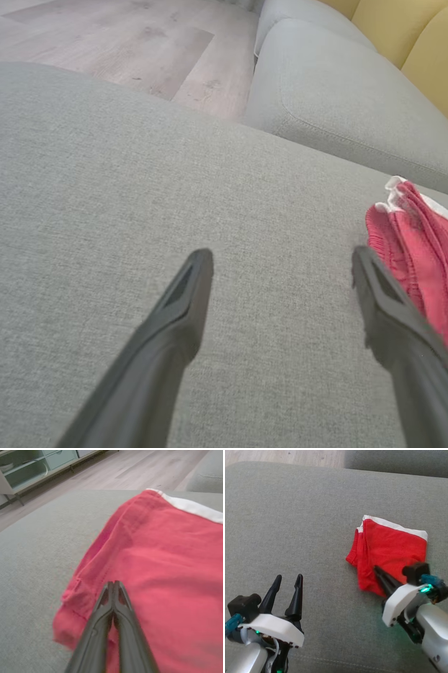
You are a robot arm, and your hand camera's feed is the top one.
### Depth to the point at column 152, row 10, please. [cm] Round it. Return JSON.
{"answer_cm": 220}

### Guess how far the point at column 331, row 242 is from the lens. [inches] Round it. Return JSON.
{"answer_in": 11}

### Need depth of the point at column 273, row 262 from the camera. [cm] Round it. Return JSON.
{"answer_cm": 25}

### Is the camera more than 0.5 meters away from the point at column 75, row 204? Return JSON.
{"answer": false}

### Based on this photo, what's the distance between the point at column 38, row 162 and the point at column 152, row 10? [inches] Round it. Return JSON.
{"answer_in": 91}

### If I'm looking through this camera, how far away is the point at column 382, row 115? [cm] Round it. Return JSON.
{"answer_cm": 68}

